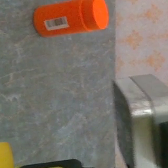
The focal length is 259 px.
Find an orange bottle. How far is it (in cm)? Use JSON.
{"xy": [71, 16], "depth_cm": 38.2}
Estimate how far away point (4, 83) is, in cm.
34.5
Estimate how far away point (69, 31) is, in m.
0.400
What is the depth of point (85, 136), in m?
0.526
